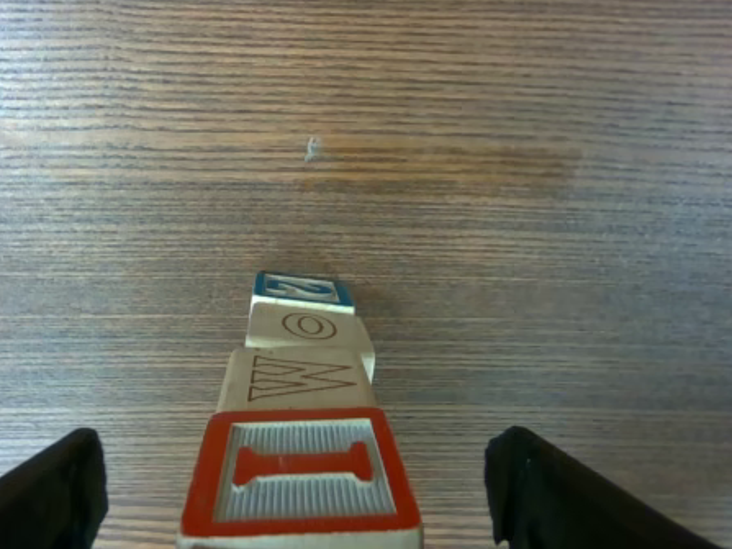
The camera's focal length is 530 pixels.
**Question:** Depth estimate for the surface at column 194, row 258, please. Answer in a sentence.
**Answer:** I'd estimate 17.0 cm.

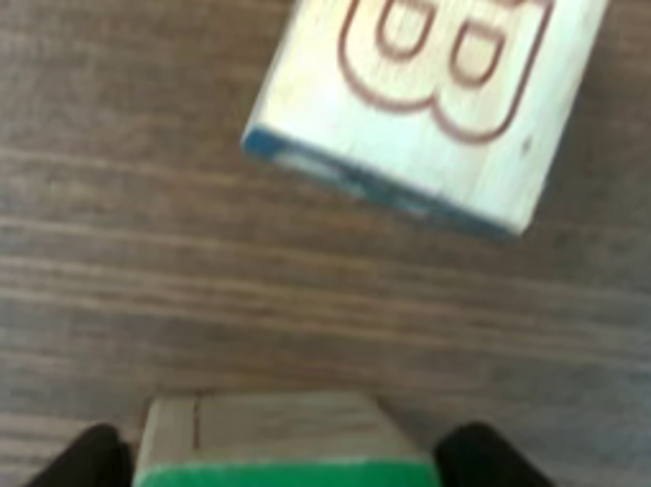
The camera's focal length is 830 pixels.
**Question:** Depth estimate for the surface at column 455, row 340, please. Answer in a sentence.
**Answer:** I'd estimate 11.5 cm.

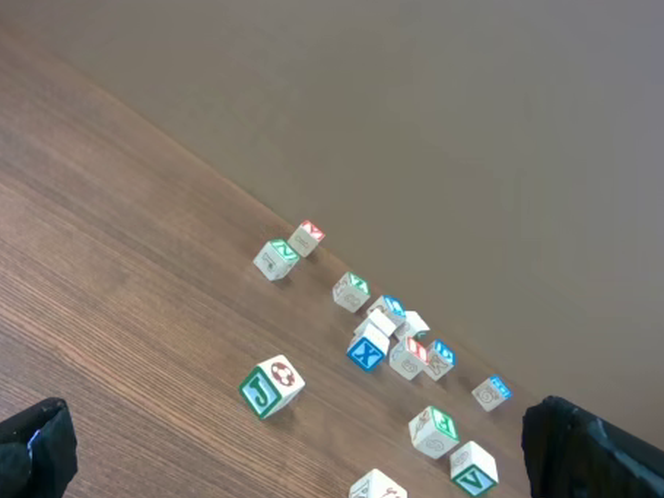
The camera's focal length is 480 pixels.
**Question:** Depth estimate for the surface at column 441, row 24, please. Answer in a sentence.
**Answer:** I'd estimate 51.9 cm.

